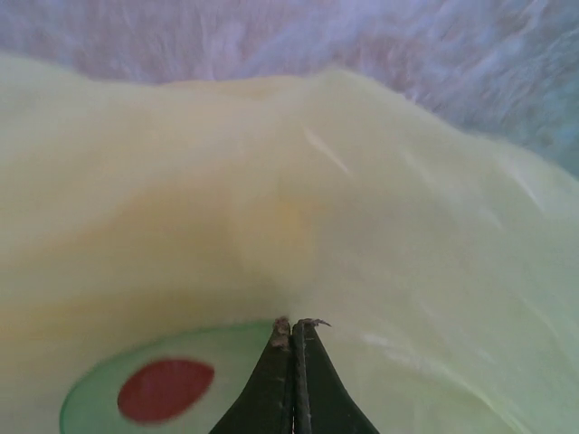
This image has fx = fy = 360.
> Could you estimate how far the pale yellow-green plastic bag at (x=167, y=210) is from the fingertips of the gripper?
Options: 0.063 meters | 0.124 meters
0.063 meters
